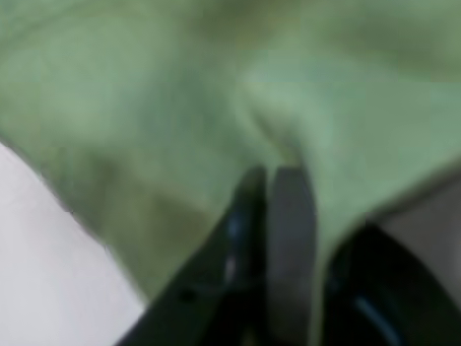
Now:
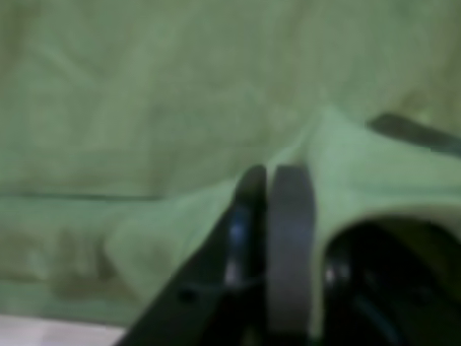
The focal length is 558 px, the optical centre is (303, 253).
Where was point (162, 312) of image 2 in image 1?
on the gripper
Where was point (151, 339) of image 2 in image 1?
on the gripper
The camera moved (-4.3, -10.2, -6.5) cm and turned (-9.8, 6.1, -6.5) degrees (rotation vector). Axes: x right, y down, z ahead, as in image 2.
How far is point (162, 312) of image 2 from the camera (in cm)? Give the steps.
In image 1: it moves with the camera, so can't triangulate
Estimated depth ≈ 8.1 cm
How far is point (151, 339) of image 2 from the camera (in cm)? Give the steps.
In image 1: it moves with the camera, so can't triangulate
Estimated depth ≈ 7.5 cm
